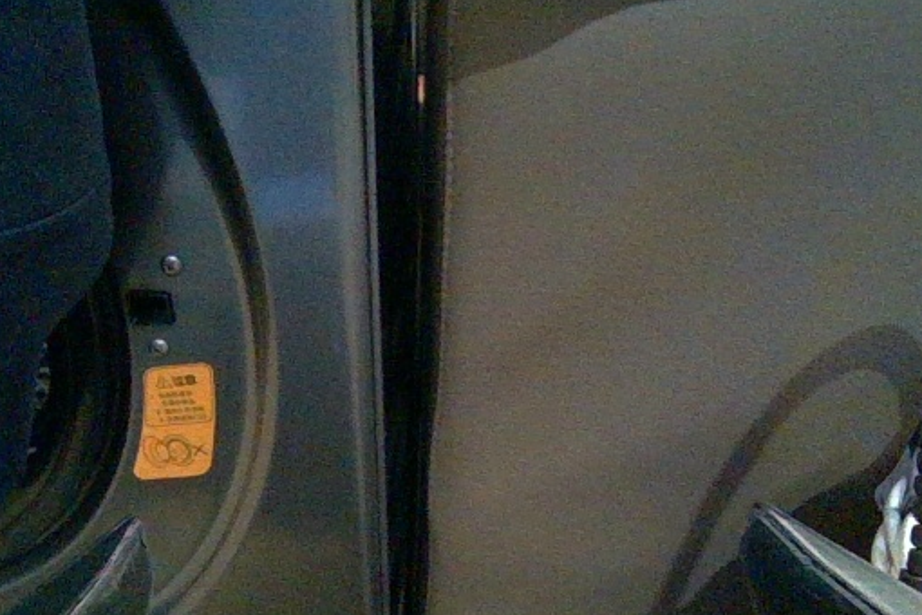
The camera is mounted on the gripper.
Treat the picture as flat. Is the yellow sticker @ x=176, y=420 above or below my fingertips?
Above
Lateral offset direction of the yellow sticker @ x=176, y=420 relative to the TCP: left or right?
Left
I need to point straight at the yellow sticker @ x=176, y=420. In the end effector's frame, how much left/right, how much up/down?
9.5cm to the left and 11.1cm down
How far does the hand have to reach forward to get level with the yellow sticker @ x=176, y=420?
18.8cm
